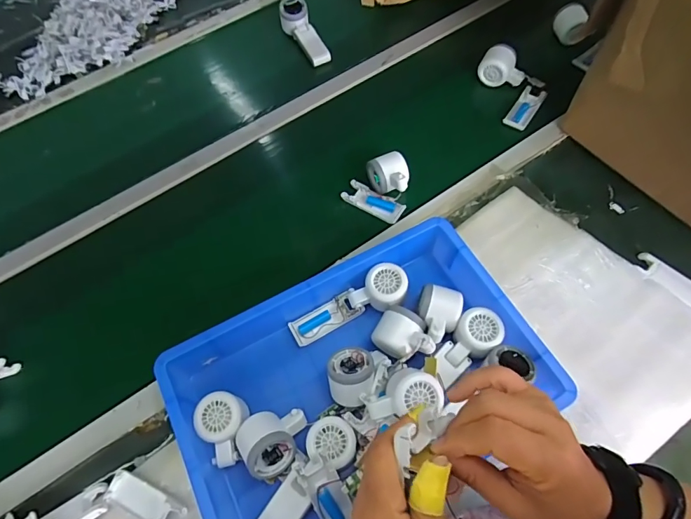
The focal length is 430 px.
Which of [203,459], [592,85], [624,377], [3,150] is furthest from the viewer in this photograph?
[3,150]

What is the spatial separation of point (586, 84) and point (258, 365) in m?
0.656

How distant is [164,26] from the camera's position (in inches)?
38.02

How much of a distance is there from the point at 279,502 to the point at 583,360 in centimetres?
42.3

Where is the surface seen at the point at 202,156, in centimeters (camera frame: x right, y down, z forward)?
(-25.7, -18.5, 76.6)

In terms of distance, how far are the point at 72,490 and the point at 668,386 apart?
29.67 inches

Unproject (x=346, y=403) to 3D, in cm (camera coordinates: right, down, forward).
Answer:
(0.1, 17.9, 52.8)

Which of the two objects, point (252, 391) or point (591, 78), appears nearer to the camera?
point (252, 391)

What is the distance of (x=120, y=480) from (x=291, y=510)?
0.735 feet

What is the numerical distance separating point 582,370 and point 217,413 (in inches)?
18.47

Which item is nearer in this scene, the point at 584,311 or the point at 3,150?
the point at 584,311

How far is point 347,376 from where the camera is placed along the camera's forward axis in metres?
0.518

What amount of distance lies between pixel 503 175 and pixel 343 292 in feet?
1.104

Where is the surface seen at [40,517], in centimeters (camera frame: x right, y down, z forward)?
(-35.9, 30.4, 50.2)

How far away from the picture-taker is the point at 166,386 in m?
0.512

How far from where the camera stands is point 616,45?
22.90 inches

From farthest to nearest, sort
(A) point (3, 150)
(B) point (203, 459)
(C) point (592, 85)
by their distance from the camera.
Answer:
(A) point (3, 150)
(C) point (592, 85)
(B) point (203, 459)

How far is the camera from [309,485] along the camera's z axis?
461 millimetres

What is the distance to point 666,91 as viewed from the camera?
54.6 centimetres

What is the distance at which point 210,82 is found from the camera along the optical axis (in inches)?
35.09

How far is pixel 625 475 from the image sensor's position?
0.950ft

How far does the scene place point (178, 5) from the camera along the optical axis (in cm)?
100.9

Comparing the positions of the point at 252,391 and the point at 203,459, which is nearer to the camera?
the point at 203,459
